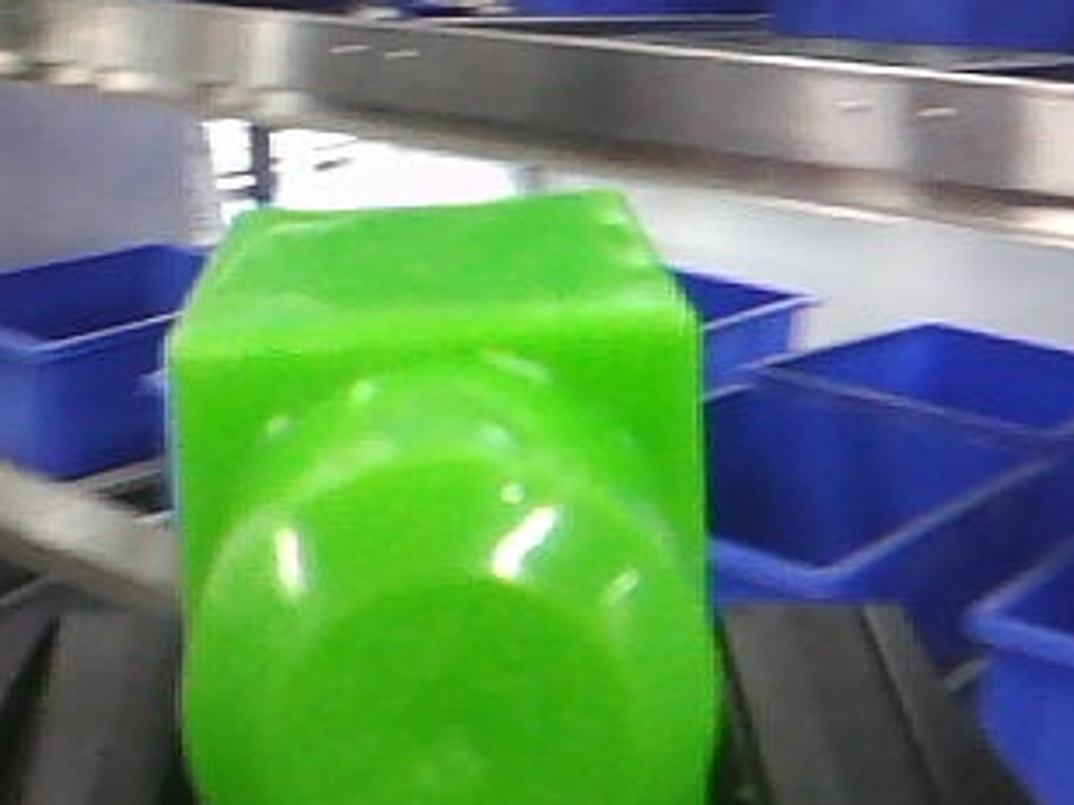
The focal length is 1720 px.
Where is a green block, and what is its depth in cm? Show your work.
Position in the image: (439, 656)
Edge pixels: (182, 688), (723, 666)
Apparent size = √((723 - 182)² + (688 - 666)²) = 541 px
Actual size ≈ 3.1 cm
Depth = focal length · actual size / apparent size = 1720 · 3.1 / 541 = 9.9 cm
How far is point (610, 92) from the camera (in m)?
1.312
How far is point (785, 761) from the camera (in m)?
0.096
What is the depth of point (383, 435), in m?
0.097
